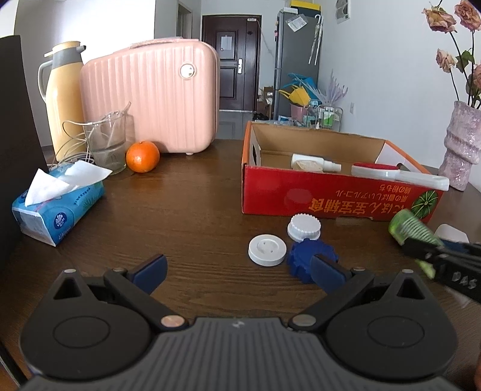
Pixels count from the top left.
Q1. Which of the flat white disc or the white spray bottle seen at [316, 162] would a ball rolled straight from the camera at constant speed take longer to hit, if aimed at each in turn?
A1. the white spray bottle

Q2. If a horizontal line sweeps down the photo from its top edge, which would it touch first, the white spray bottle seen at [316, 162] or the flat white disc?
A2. the white spray bottle

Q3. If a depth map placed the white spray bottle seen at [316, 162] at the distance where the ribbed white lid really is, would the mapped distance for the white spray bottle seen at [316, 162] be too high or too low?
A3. too low

